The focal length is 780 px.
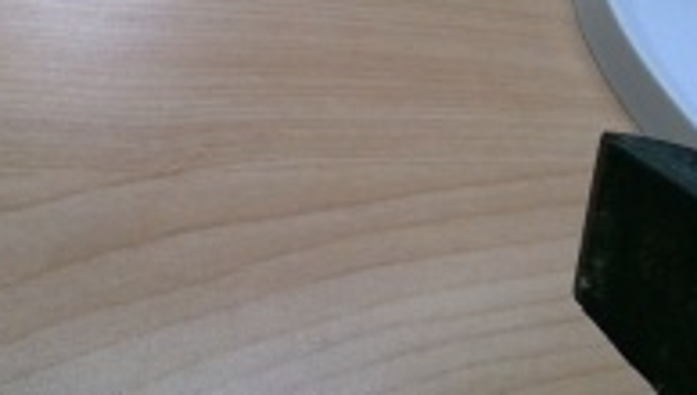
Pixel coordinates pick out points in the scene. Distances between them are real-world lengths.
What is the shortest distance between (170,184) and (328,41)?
0.069m

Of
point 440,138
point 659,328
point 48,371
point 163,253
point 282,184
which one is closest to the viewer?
point 659,328

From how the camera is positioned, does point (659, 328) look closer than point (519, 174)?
Yes

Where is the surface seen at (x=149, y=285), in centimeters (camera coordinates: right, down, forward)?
(-3.5, 1.6, 13.6)

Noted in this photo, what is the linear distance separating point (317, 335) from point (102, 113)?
62mm

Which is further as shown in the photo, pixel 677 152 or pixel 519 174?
pixel 519 174

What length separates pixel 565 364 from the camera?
0.552ft

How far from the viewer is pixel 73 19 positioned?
16.7 cm

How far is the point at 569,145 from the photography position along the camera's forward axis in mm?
217

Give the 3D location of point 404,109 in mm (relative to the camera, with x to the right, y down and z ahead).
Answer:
(13, -22, 197)

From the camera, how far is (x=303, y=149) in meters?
0.173

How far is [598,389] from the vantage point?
0.551ft

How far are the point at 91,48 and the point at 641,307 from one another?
0.393 ft

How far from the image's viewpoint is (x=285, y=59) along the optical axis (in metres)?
0.190

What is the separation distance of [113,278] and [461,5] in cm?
14.7

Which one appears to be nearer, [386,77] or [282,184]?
[282,184]

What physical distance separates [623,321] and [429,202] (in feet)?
0.265

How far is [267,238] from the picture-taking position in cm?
15.4

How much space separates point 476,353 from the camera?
159 mm

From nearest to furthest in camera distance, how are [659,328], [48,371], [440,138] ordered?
[659,328] → [48,371] → [440,138]

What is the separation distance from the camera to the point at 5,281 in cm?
12.4

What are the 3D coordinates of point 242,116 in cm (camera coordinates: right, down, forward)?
(-2.4, -1.8, 17.1)
